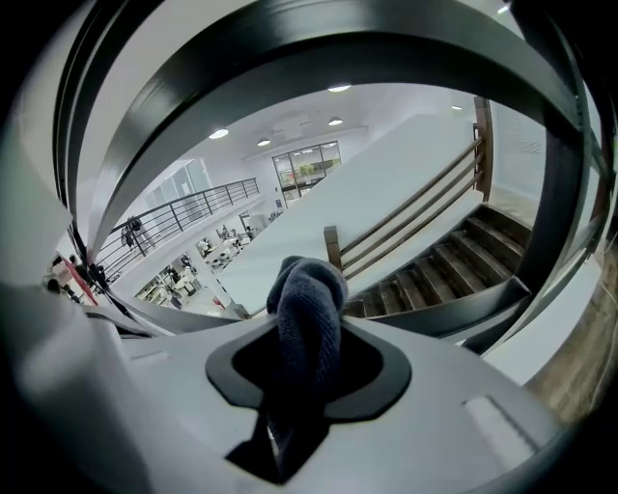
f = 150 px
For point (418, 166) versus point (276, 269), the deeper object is point (276, 269).
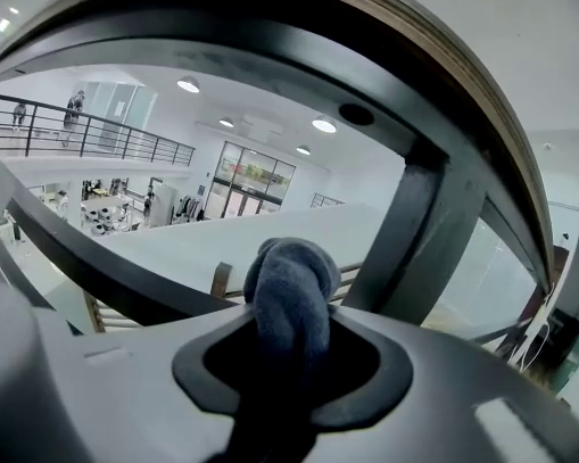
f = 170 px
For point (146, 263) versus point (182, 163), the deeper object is point (182, 163).
